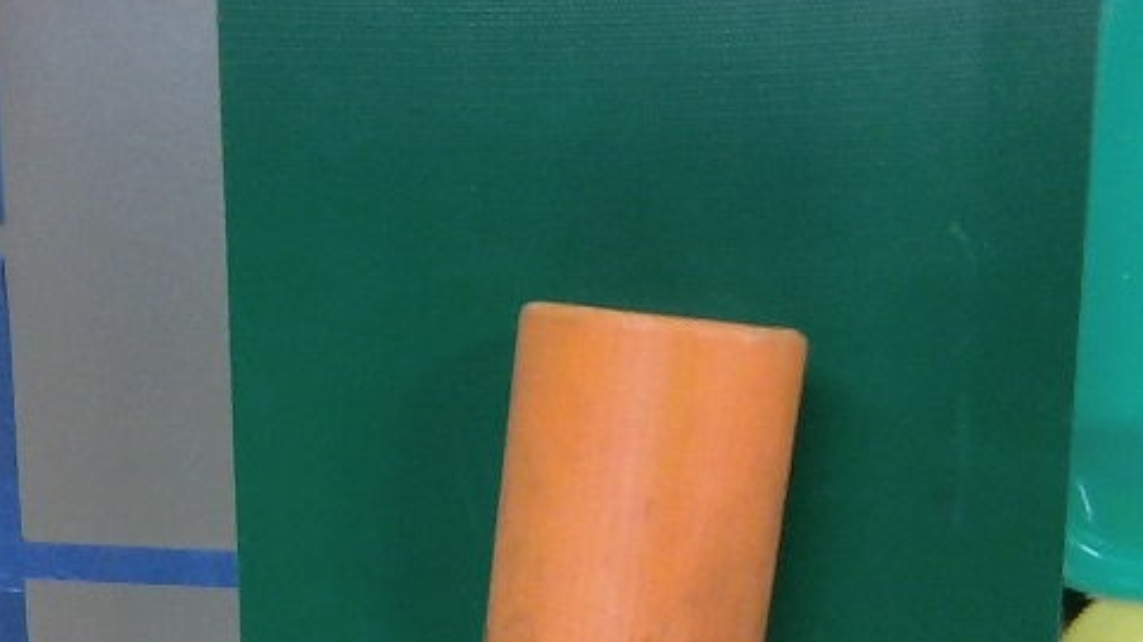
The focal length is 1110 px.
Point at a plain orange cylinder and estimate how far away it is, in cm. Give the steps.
Position in the image: (647, 448)
Endpoints: (492, 565), (768, 596)
Size in pixels = sqrt((768 - 492)**2 + (596 - 565)**2) = 278 px
Actual size ~ 4.5 cm
Distance = focal length * actual size / size in pixels = 1110 * 4.5 / 278 = 18.0 cm
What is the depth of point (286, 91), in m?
0.195
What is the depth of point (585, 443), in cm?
16.6
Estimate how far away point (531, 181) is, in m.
0.193
